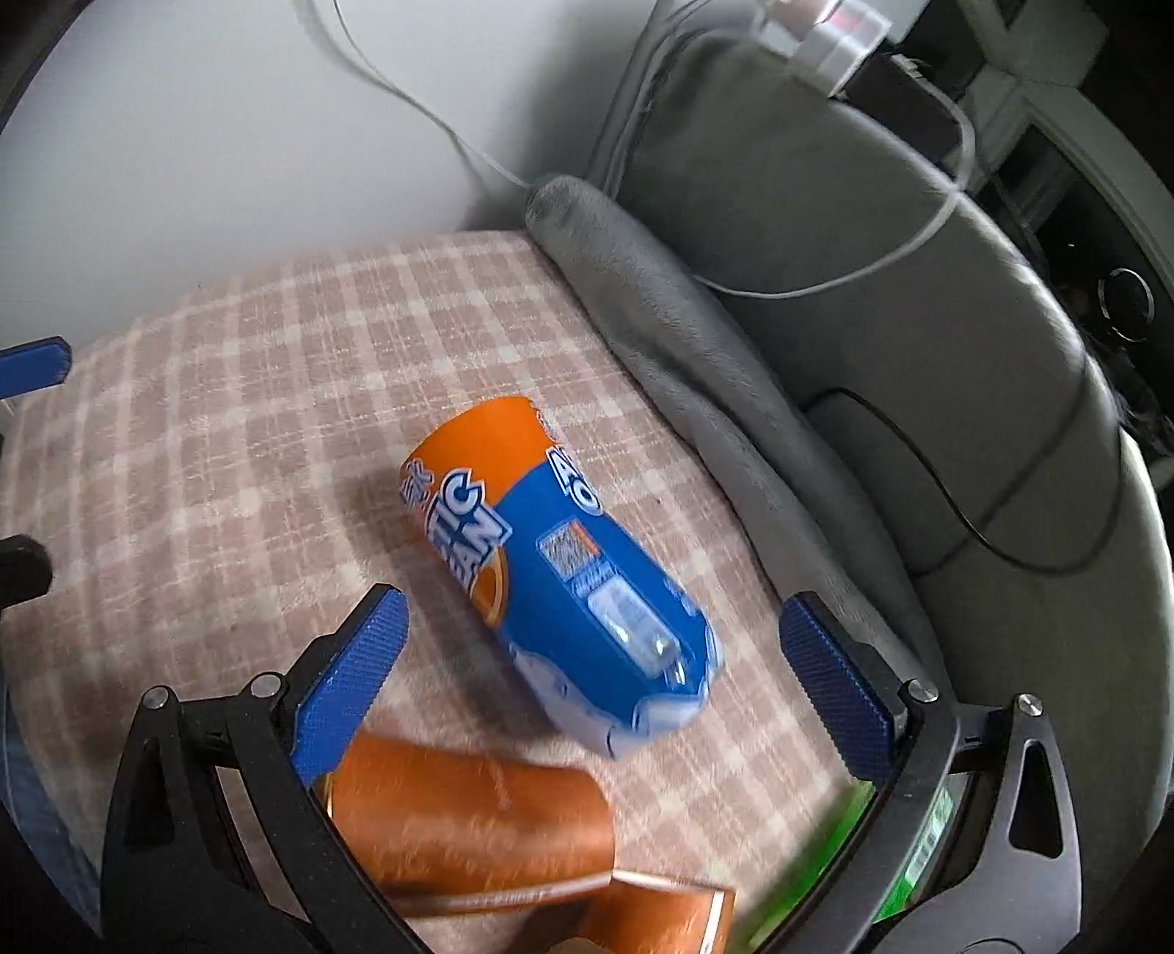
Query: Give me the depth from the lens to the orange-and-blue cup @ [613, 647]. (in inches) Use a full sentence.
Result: The orange-and-blue cup @ [613, 647] sits 4.8 inches from the camera.
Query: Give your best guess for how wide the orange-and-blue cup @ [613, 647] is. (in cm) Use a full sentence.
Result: The orange-and-blue cup @ [613, 647] is roughly 5.5 centimetres across.
